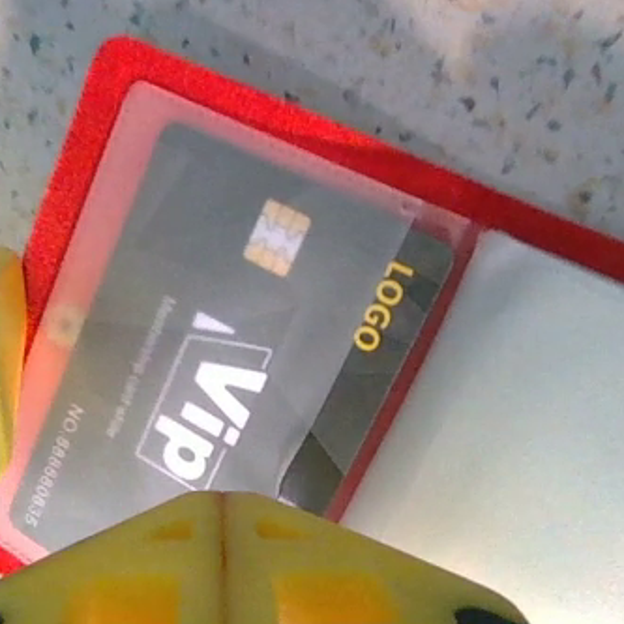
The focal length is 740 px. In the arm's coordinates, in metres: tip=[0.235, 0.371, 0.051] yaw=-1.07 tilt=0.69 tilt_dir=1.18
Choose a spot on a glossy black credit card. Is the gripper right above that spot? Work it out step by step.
Glossy black credit card: pixel (252, 326)
Spot straight below the gripper: (324, 471)
Offset right in the picture ≈ -0.012 m
Offset up in the picture ≈ 0.025 m
Picture right, in the arm's axes = (cos(yaw), sin(yaw)) = (cos(-1.07), sin(-1.07)) = (0.480, -0.877)
Picture up, in the arm's axes = (-sin(yaw), cos(yaw)) = (0.877, 0.480)
Move = offset right × picture right + offset up × picture up = -0.012 × (0.480, -0.877) + 0.025 × (0.877, 0.480) = (0.016, 0.023) m
Target = tip + move = (0.235, 0.371) + (0.016, 0.023) = (0.251, 0.394) m
Distance to move = √(0.016² + 0.023²) = 0.028 m
Lined up (within 0.02 m)? 0.028 ≥ 0.02, so no
